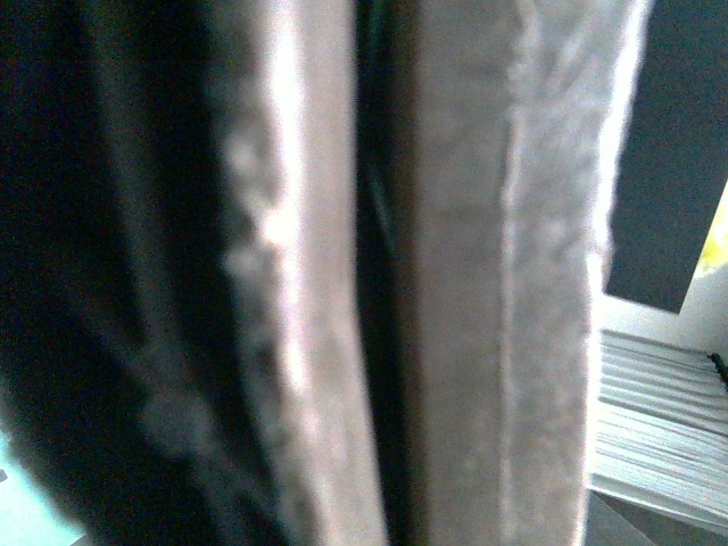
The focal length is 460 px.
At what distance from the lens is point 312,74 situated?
0.058 m

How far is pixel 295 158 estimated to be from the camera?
60 millimetres

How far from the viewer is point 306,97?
5.8 centimetres

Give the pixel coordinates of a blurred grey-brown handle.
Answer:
(455, 286)

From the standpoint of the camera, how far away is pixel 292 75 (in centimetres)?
5.7

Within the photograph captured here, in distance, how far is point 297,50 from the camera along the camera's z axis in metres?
0.056

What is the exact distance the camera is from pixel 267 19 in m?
0.055

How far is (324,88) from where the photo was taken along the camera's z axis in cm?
5.9
